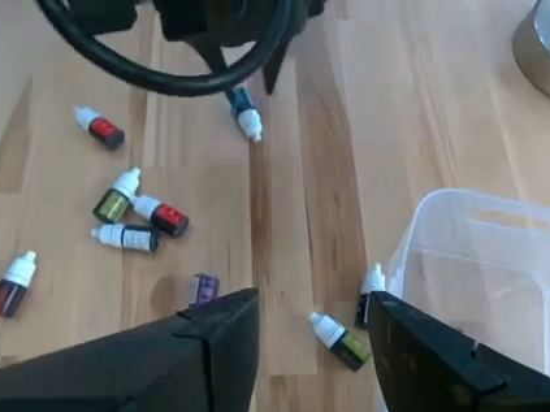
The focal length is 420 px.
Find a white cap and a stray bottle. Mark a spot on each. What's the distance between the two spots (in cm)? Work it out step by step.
White cap: at (21, 270), depth ≈ 29.4 cm
Stray bottle: at (342, 343), depth ≈ 28.2 cm
Difference across the image ≈ 22.7 cm
Depth difference = 29.4 - 28.2 = 1.2 cm
Distance = sqrt(difference across the image^2 + depth difference^2) = sqrt(22.7^2 + 1.2^2) = 22.7 cm
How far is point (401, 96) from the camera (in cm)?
37.6
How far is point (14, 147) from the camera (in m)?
0.344
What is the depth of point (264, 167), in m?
0.346
